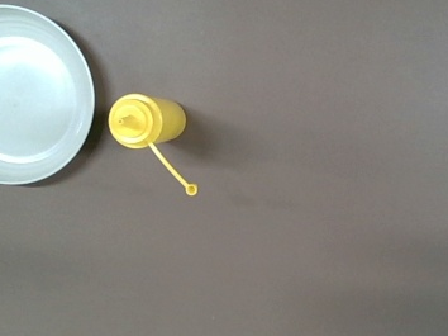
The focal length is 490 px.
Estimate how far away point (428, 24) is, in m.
0.549
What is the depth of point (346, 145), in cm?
56.7
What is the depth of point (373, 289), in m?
0.589
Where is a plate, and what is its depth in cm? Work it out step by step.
Position in the image: (6, 94)
Opposite edges: (6, 5), (6, 183)
Size in pixels = 183 - 5 = 178 px
Real size: about 19.8 cm
Distance from the camera = focal length * real size / size in pixels = 490 * 19.8 / 178 = 54.5 cm
